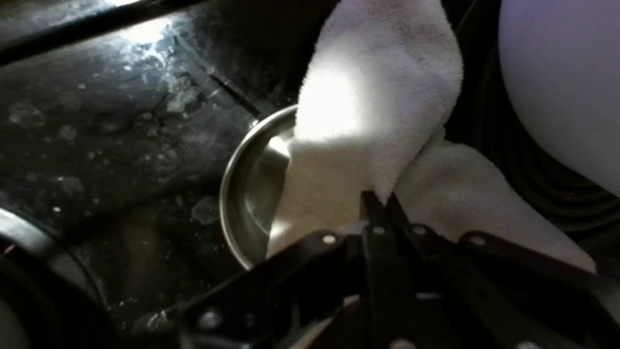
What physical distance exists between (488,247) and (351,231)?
0.05m

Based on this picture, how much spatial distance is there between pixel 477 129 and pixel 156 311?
9.55 inches

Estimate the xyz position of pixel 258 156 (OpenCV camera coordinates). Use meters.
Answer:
(-0.032, -0.011, 0.208)

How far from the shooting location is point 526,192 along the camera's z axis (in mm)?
258

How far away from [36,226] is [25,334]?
2.25 inches

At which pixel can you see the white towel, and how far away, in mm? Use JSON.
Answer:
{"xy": [378, 92], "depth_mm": 169}

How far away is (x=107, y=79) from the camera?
19.1 centimetres

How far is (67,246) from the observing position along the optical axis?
8.10 inches

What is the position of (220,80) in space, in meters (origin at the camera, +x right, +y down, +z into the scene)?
(-0.053, -0.054, 0.203)

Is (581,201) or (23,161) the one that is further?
(581,201)

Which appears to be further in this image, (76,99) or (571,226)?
(571,226)

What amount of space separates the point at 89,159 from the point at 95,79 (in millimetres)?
44

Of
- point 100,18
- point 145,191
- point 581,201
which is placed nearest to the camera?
point 100,18

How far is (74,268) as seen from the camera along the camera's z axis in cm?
20.7

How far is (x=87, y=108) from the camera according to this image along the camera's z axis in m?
0.19

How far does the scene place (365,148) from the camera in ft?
0.54

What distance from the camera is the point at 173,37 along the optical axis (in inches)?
7.60

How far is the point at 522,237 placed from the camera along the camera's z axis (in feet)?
0.55
